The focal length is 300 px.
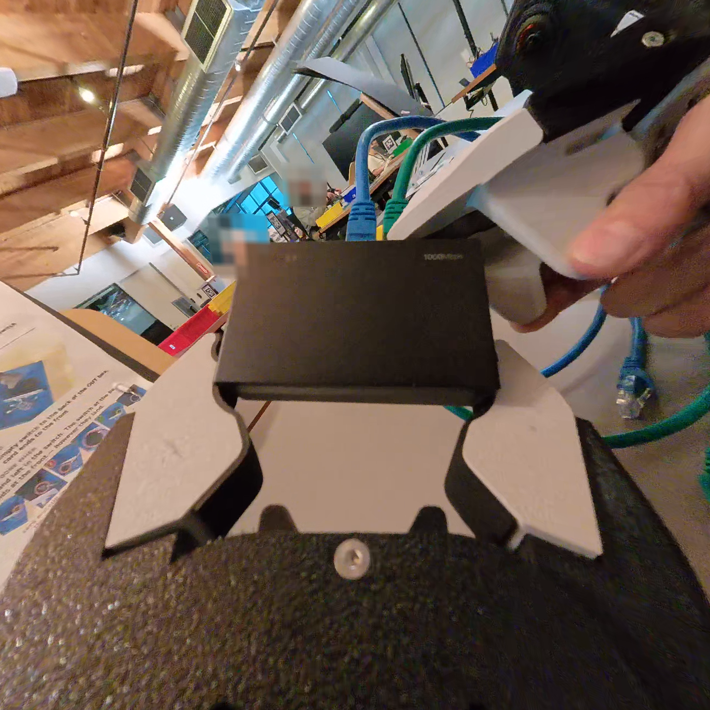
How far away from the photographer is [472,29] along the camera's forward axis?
4.275 metres

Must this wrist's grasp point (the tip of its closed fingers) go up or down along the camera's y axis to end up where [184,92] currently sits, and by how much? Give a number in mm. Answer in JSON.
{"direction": "up", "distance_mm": 3084}

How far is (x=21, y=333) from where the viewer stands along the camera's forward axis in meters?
0.363

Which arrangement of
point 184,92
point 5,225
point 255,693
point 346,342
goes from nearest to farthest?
point 255,693 → point 346,342 → point 184,92 → point 5,225

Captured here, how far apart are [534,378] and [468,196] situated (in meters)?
0.065

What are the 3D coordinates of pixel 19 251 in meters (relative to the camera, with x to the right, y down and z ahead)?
(-5.355, -1.655, 4.753)

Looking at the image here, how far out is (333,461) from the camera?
0.293 meters

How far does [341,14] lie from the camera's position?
4624mm

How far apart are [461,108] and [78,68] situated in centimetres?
419.9

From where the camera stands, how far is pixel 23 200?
4.051m

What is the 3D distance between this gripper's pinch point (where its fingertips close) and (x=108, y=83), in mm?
5544

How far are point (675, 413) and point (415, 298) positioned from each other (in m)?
0.164

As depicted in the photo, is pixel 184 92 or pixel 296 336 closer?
pixel 296 336

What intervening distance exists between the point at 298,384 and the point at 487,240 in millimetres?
108

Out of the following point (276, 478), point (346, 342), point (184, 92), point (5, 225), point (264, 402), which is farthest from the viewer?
point (5, 225)

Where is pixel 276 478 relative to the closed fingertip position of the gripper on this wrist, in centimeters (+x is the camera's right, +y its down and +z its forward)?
(-8.7, 14.9, 18.9)

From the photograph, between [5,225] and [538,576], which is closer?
[538,576]

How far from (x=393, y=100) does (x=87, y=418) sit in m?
1.184

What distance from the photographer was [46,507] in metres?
0.293

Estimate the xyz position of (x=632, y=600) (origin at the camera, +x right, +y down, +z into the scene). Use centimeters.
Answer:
(4.5, 3.9, 4.8)

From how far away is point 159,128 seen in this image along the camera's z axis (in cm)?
440.8

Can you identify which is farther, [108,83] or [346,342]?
[108,83]

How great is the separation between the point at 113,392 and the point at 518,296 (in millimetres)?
440

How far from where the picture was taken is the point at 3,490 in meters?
0.291

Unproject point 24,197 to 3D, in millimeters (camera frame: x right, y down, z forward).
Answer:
(-4509, -2147, 4065)

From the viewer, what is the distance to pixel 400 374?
0.085m

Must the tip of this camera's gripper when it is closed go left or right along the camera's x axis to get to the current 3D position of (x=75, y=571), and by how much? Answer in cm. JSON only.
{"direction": "left", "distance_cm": 4.7}
